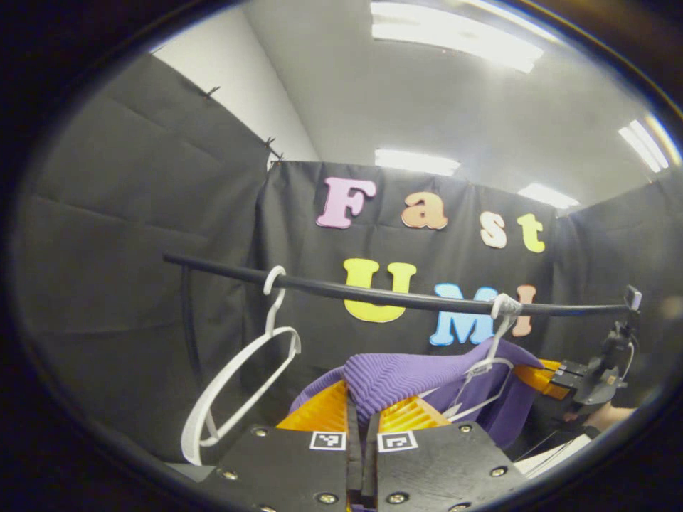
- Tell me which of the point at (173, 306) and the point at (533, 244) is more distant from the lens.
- The point at (533, 244)
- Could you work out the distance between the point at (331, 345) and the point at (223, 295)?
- About 56.6 cm
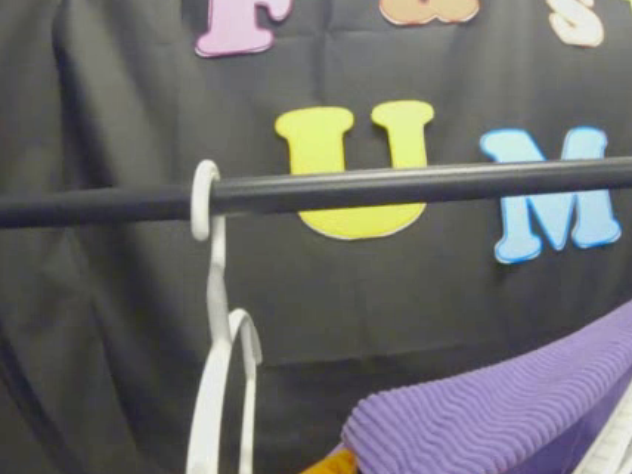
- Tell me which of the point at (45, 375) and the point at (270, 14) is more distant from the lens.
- The point at (270, 14)
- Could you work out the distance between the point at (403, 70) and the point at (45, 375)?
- About 108.5 cm
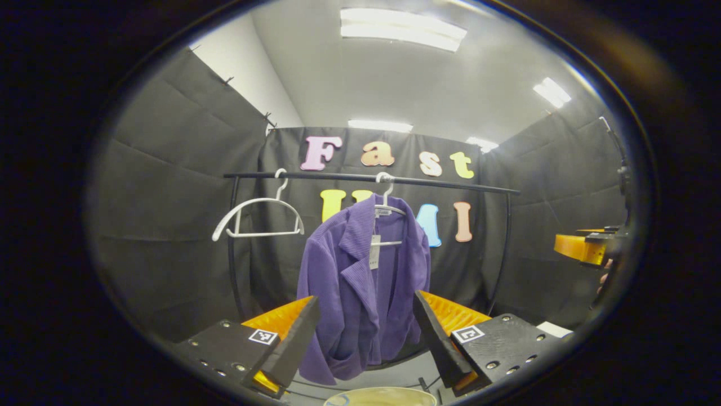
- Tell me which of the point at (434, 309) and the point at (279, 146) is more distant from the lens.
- The point at (279, 146)
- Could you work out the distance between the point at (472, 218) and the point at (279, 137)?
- About 141.0 cm
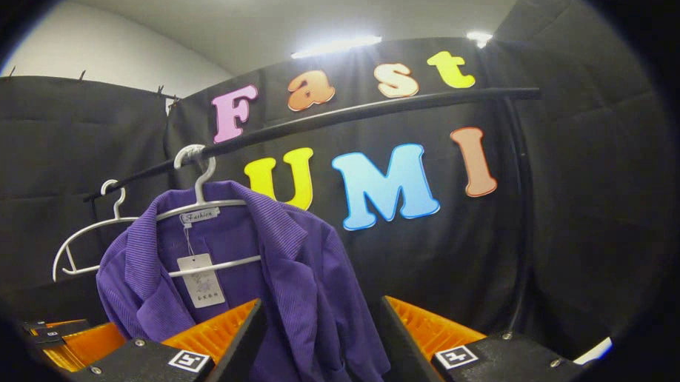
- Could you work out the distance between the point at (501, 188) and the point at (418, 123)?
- About 46.7 cm
